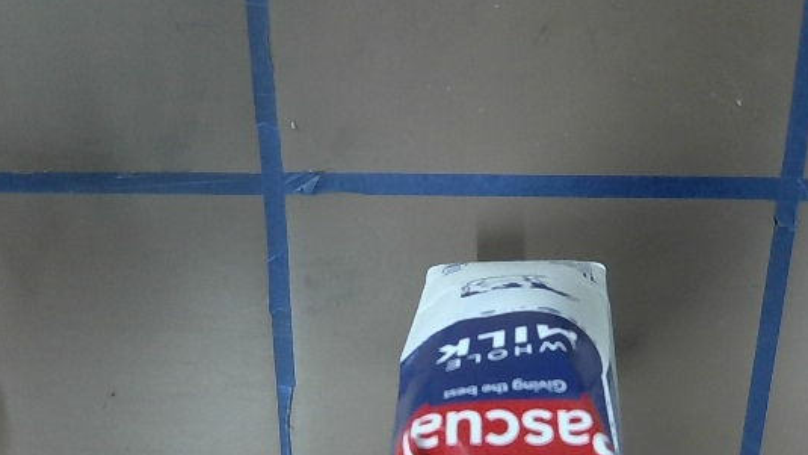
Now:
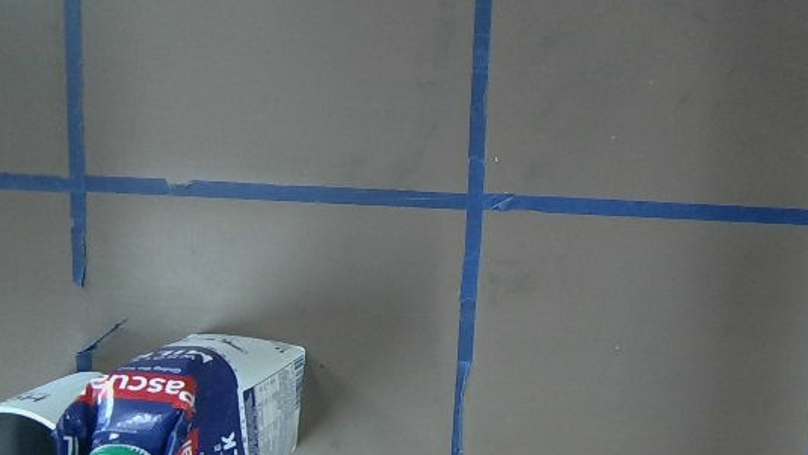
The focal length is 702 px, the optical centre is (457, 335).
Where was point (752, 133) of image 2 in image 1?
[646, 72]
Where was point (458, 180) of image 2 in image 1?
[247, 156]
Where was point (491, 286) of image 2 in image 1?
[307, 292]
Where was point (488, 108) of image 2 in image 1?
[274, 55]
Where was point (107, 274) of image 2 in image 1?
out of view
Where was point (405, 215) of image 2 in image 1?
[185, 205]
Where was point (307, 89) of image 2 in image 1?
[34, 44]
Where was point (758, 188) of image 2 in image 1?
[657, 149]
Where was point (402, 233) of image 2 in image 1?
[185, 229]
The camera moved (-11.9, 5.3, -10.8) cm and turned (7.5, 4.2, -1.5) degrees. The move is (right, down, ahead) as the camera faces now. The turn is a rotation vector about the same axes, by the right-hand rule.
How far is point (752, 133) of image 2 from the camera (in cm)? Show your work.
Same point in image 1: (646, 72)
Lens distortion: small
Corrected for the turn = (646, 72) rotated by (-7.5, -4.2, 1.5) degrees = (591, 180)
Disparity in x = 591 - 752 = -161 px
Pixels from centre = 591 - 457 = 134 px
Depth = (focal length × move right - pixels from centre × move ahead) / disparity = (702 × (-11.9) - 134 × (-10.8)) / (-161) = (-8353.8 - (-1447.2)) / (-161) = -6906.6 / (-161) = 42.9 cm
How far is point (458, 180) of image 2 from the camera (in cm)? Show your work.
Same point in image 1: (247, 156)
Lens distortion: small
Corrected for the turn = (247, 156) rotated by (-7.5, -4.2, 1.5) degrees = (199, 242)
Disparity in x = 199 - 458 = -259 px
Pixels from centre = 199 - 457 = -258 px
Depth = (focal length × move right - pixels from centre × move ahead) / disparity = (702 × (-11.9) - (-258) × (-10.8)) / (-259) = (-8353.8 - 2786.4) / (-259) = -11140.2 / (-259) = 43.0 cm
